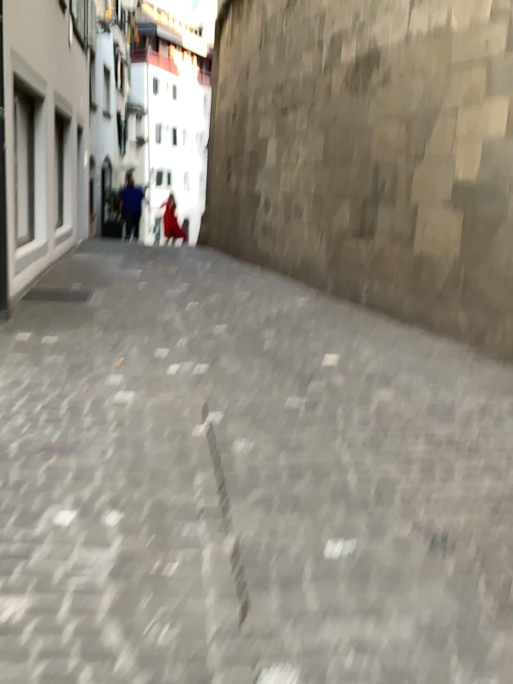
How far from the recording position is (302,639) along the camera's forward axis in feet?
7.48

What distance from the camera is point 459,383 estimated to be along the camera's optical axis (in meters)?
4.82

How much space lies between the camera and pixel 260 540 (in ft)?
9.49

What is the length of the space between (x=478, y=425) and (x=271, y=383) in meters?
1.28

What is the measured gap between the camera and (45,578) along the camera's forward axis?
2489mm

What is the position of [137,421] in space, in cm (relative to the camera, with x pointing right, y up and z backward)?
(-60, -41, -416)

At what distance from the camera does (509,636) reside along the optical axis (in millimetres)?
2315

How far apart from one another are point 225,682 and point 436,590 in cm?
81

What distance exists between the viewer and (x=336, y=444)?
12.8ft

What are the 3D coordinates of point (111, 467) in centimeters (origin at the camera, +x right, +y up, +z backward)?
(-62, -54, -350)

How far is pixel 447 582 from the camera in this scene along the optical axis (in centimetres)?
262

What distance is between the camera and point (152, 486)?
3.34 m

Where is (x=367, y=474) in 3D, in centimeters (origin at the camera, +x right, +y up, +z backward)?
(48, -57, -353)

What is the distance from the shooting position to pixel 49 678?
201cm
